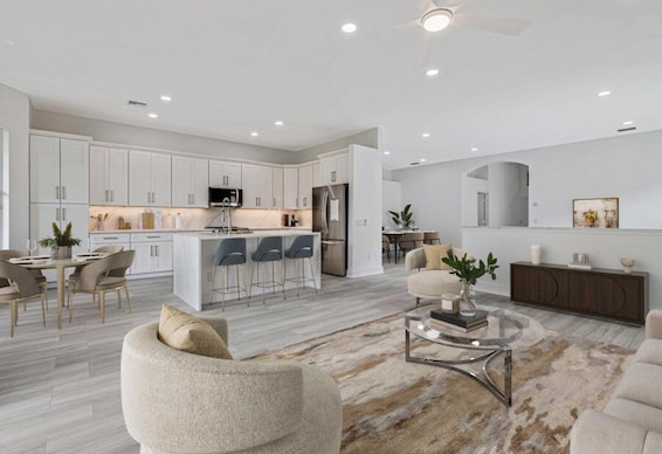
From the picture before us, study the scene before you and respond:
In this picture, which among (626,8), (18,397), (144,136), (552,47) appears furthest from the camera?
(144,136)

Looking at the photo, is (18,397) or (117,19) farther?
(117,19)

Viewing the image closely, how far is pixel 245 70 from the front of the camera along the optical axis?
4340mm

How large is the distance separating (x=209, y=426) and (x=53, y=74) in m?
5.55

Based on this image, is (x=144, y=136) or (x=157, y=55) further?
(x=144, y=136)

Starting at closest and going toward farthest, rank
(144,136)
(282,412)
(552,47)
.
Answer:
(282,412)
(552,47)
(144,136)

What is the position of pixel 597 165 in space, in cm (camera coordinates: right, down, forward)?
(678, -157, 844)

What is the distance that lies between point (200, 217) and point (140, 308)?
3.69 m

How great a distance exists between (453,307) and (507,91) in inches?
160

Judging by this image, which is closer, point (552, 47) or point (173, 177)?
point (552, 47)

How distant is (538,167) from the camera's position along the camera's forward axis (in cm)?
943

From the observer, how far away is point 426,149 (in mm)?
9412

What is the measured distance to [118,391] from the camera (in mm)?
2452

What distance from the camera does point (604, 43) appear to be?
3.64 m

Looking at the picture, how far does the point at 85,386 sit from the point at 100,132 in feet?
19.1

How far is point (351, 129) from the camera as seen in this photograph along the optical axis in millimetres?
7227

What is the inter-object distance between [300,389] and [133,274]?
6697 millimetres

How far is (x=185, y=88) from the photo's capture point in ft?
16.1

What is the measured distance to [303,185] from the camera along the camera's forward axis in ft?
28.6

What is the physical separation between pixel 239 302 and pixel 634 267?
5.31 meters

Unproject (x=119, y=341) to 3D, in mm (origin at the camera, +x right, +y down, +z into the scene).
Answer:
(-2153, 1159, 3367)

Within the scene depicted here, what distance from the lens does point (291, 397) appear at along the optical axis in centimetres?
116

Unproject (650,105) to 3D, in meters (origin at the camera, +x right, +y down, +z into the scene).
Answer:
(5.64, -2.14, 5.83)
